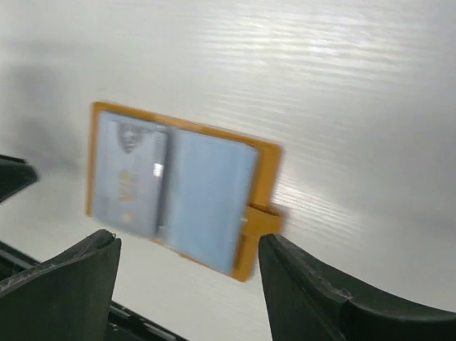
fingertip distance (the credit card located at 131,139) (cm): 14.8
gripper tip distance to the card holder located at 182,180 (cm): 11.8
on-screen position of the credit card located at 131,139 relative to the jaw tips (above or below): above
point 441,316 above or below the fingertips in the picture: below
